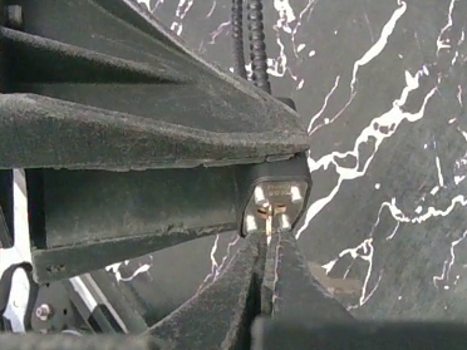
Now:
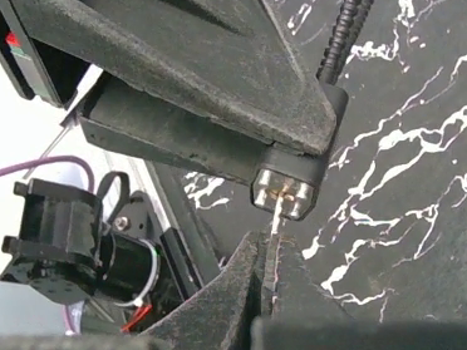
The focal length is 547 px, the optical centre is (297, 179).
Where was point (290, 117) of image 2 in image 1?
moved
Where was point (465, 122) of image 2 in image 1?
[378, 138]
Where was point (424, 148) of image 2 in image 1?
[342, 175]
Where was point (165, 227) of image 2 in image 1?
[91, 306]
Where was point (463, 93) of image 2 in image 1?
[369, 104]
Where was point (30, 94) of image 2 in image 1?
moved
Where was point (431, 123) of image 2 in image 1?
[342, 145]
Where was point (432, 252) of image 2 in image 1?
[377, 294]
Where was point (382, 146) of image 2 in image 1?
hidden
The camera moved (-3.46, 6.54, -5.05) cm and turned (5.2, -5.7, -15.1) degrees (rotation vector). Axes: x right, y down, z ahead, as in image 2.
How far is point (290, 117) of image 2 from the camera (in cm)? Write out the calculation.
In image 1: it moved, so can't triangulate
Depth by eye ≈ 13.7 cm
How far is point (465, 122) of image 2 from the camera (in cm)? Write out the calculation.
In image 1: (378, 138)
Lens distortion: small
Without the rotation = (378, 138) rotated by (-5.2, 5.7, 15.1) degrees = (435, 217)
Parallax in y = 217 − 122 = 95 px
Pixels from centre = 217 − 179 = 38 px
Depth = (focal length × move down − pixels from centre × move ahead) ÷ parallax = (547 × 6.54 − 38 × (-5.05)) ÷ 95 = (3577.38 − (-191.9)) ÷ 95 = 3769.28 ÷ 95 = 39.7 cm
